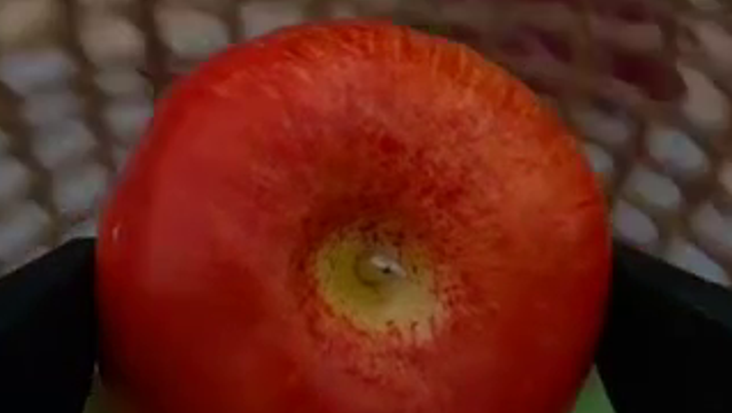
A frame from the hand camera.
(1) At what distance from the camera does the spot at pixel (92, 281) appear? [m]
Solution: 0.097 meters
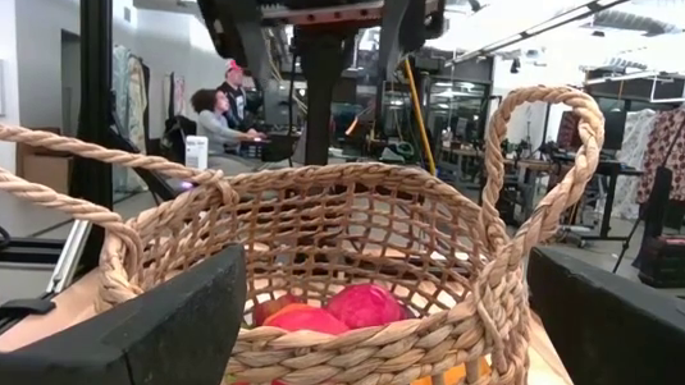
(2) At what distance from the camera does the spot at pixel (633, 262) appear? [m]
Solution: 3.819 meters
